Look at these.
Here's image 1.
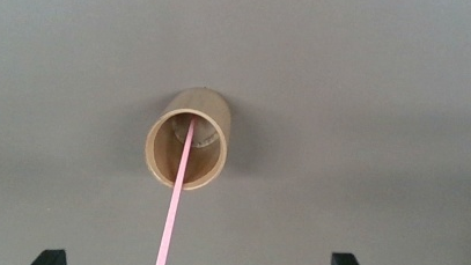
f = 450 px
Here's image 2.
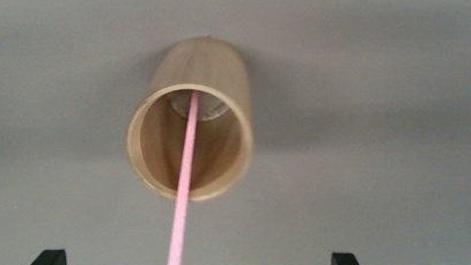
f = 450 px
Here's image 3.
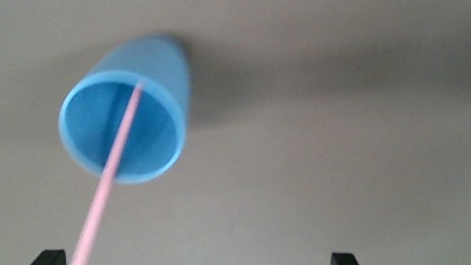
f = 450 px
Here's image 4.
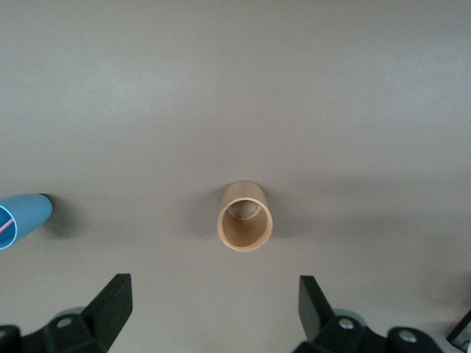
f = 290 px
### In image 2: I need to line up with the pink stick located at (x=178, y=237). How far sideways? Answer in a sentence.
I need to move sideways to line up with the pink stick located at (x=178, y=237), and the move is 2 centimeters left.

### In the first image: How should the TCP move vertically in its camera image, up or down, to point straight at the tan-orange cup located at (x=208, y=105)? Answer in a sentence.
In my own camera frame, to point at the tan-orange cup located at (x=208, y=105) I have to go up.

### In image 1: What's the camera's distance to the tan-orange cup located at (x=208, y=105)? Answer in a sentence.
As far as I can tell, the tan-orange cup located at (x=208, y=105) is 46 centimeters from the camera.

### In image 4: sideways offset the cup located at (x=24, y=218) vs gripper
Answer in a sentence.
The side offset from the fingertips to the cup located at (x=24, y=218) works out to 33 centimeters left.

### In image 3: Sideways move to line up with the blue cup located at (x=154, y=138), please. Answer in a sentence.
The side offset from the fingertips to the blue cup located at (x=154, y=138) works out to 5 centimeters left.

